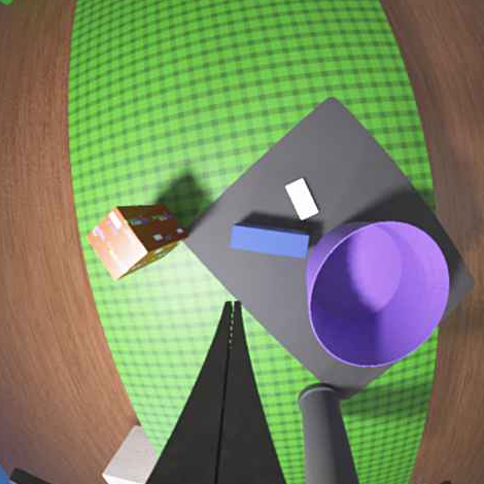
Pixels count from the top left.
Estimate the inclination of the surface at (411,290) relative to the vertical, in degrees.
Approximately 4 degrees.
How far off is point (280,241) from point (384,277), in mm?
Approximately 219 mm.
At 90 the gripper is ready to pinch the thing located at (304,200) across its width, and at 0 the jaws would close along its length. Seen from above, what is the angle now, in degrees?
Approximately 66 degrees.
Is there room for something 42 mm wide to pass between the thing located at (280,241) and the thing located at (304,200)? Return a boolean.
False
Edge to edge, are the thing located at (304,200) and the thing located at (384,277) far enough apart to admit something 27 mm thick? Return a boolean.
True
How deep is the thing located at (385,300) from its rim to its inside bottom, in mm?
Approximately 148 mm.
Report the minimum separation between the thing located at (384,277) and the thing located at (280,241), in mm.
Approximately 11 mm.
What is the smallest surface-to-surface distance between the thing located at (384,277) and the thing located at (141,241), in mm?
Approximately 208 mm.
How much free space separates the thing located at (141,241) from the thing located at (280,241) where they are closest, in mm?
Approximately 87 mm.
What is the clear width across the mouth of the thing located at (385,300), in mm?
Approximately 204 mm.
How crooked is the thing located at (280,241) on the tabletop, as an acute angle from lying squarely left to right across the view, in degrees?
Approximately 7 degrees.
